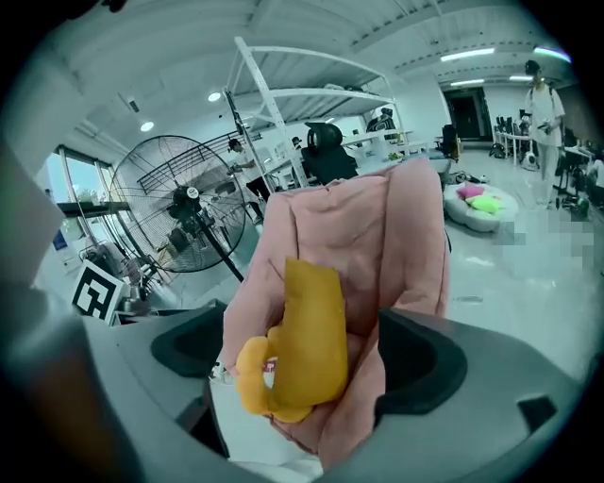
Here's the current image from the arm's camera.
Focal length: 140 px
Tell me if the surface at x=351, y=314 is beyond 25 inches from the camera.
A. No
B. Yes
A
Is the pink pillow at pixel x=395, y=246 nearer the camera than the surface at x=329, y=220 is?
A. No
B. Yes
B
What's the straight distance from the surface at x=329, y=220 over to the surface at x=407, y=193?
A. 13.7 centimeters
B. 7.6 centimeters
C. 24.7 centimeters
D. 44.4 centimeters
C
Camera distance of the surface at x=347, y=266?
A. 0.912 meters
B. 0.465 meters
B
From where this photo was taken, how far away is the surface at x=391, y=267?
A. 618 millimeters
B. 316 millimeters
B
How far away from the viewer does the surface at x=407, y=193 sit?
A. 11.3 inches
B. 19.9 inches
A
